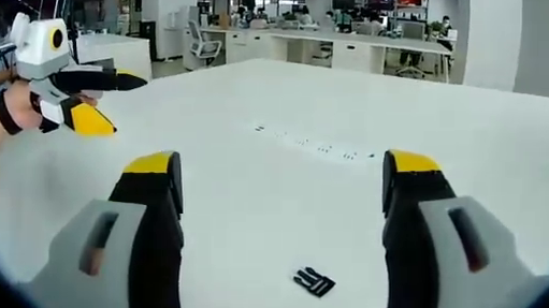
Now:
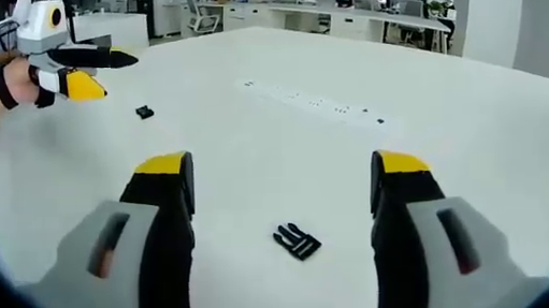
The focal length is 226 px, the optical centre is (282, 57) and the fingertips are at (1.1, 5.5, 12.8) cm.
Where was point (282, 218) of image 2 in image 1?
[299, 262]
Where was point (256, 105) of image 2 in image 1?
[263, 148]
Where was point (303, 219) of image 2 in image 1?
[318, 263]
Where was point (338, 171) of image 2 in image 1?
[348, 216]
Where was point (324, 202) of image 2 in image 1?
[337, 246]
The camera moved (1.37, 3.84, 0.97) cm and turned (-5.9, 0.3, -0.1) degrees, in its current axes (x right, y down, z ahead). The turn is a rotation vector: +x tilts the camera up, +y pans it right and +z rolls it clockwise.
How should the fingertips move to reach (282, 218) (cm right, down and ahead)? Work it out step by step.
In image 1: (299, 262)
Lens distortion: too large to triangulate
Depth ≈ 13.9 cm
Right of the camera ≈ 0.0 cm
Down from the camera ≈ 12.2 cm
Offset = (right, down, depth) − fingertips = (0.0, 12.2, 13.9) − (1.1, 5.5, 12.8) = (-1.1, 6.7, 1.1) cm
Is that point where the fingertips would close? no
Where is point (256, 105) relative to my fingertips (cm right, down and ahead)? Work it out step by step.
In image 1: (263, 148)
Lens distortion: too large to triangulate
Depth ≈ 32.1 cm
Right of the camera ≈ -3.8 cm
Down from the camera ≈ 7.0 cm
Offset = (right, down, depth) − fingertips = (-3.8, 7.0, 32.1) − (1.1, 5.5, 12.8) = (-4.9, 1.5, 19.3) cm
Is that point where the fingertips would close? no
